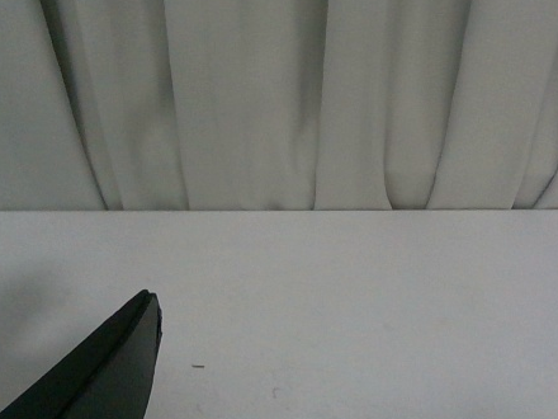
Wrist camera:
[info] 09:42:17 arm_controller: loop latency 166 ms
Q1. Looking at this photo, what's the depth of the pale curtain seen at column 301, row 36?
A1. approx. 45.2 cm

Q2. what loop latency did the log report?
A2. 166 ms

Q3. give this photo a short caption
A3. bare white surface below draped fabric

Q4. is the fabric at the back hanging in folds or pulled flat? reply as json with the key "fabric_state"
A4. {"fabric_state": "hanging in folds"}

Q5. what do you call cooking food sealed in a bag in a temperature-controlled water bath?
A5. sous vide

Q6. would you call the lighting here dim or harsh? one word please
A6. dim

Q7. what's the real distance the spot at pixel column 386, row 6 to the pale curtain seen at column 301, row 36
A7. approx. 8.2 cm

